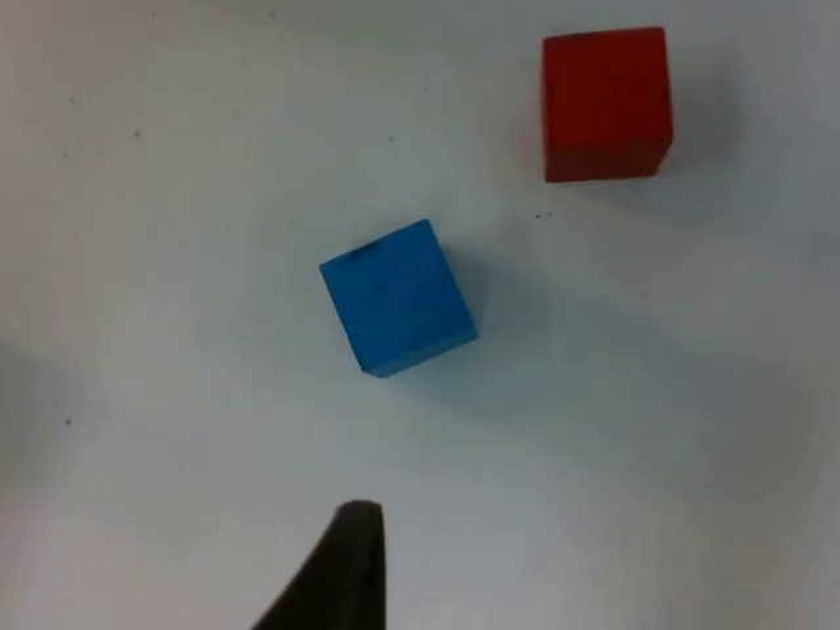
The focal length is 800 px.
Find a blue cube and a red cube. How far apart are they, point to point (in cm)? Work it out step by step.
Blue cube: at (397, 295), depth ≈ 33.3 cm
Red cube: at (607, 101), depth ≈ 33.1 cm
Difference in the image plane ≈ 11.8 cm
Depth difference = 33.3 − 33.1 = 0.2 cm
Straight-line distance = √(difference in the image plane² + depth difference²) = √(11.8² + 0.2²) = 11.8 cm
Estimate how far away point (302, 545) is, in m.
0.369
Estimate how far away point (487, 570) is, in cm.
35.8
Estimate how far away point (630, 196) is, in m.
0.375
